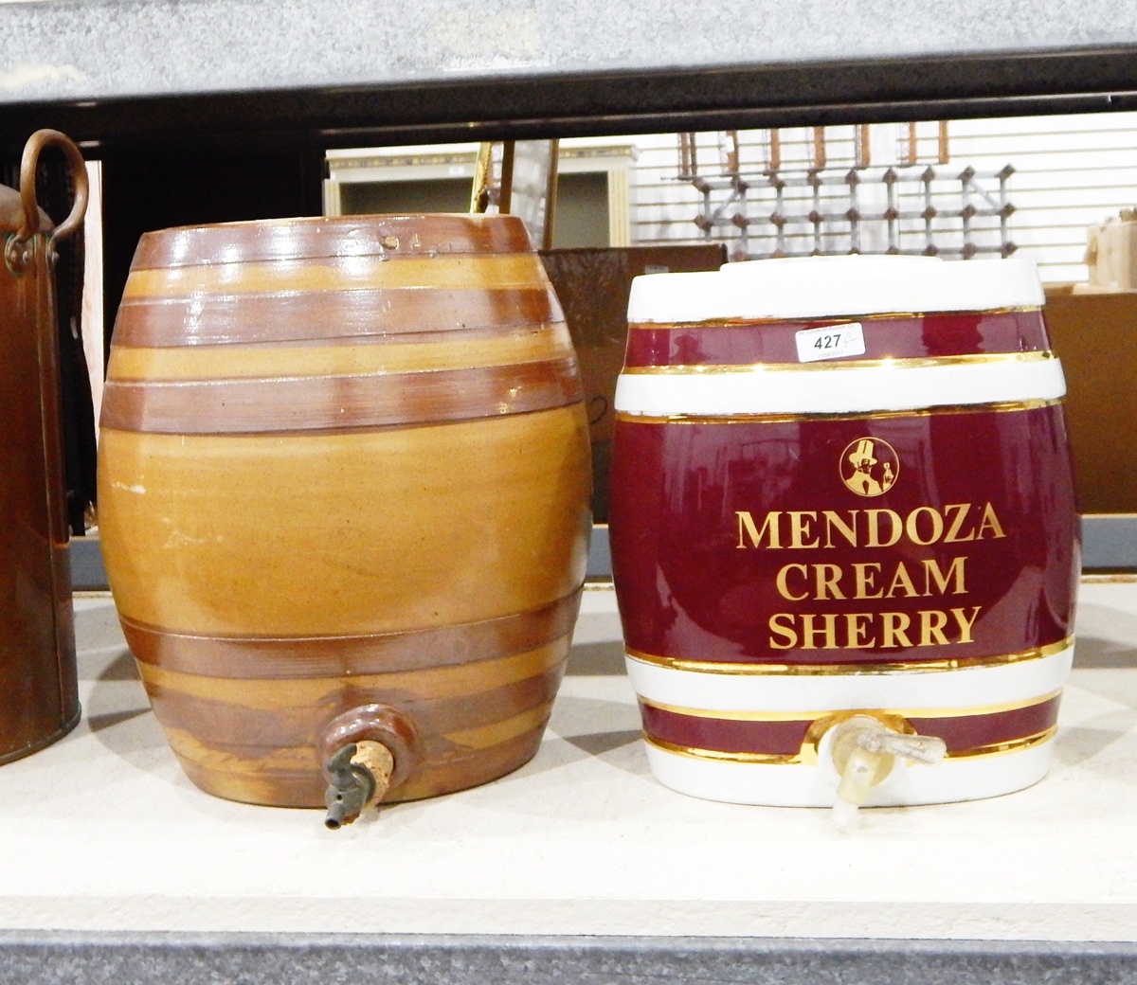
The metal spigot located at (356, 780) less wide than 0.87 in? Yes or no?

no

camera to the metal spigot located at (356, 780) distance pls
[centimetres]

About 106.9 cm from the camera.

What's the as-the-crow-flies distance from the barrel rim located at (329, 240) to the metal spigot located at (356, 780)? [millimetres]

Approximately 289 mm.

